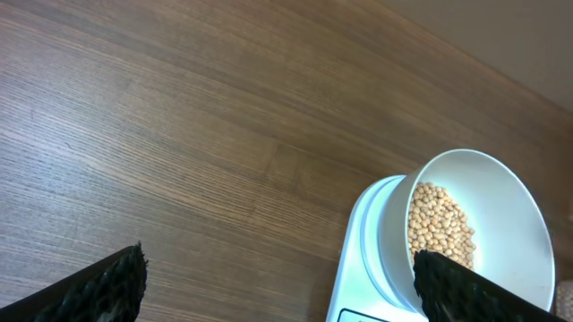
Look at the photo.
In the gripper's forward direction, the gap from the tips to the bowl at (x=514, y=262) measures 14.5 cm.
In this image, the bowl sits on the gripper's right.
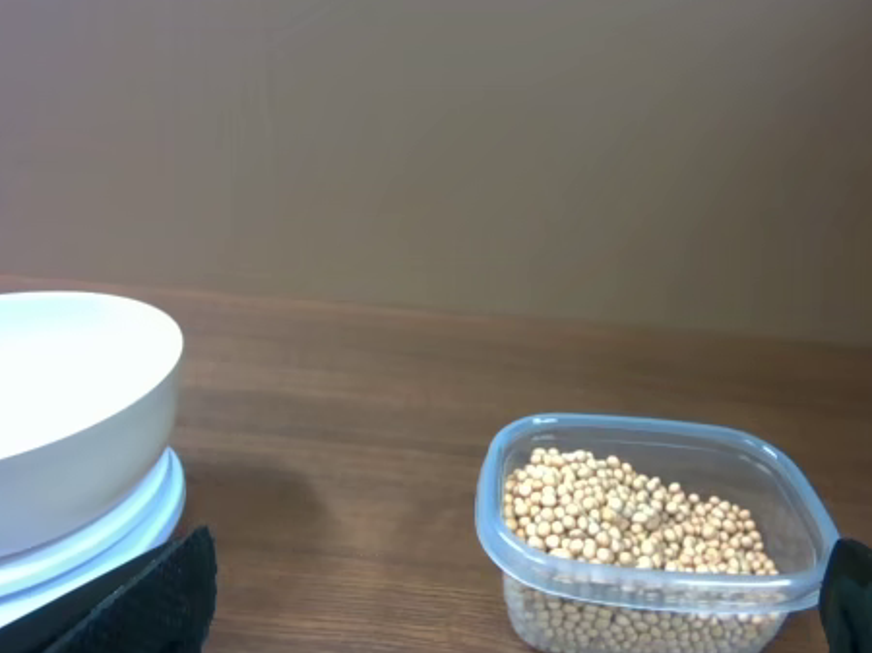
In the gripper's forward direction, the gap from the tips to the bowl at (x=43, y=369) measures 24.0 cm.
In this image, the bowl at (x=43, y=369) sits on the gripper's left.
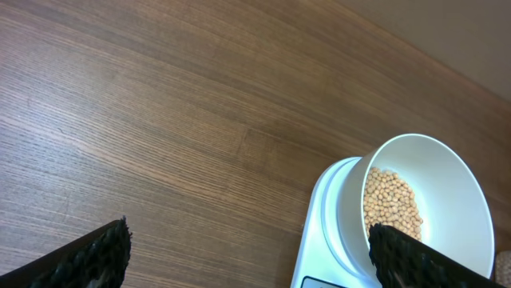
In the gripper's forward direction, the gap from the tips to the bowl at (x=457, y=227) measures 15.1 cm.
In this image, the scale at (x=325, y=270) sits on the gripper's right.
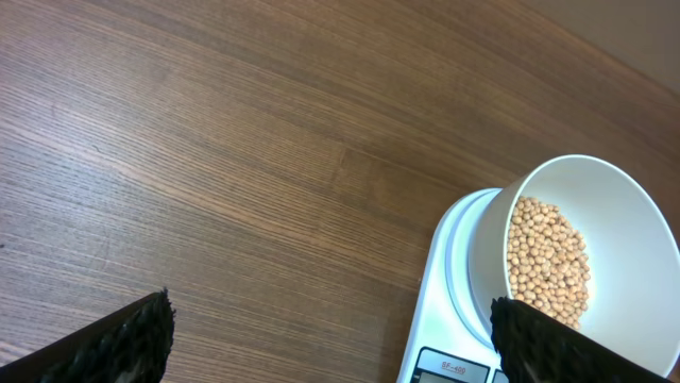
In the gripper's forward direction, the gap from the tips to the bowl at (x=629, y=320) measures 13.1 cm.
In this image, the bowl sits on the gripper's right.
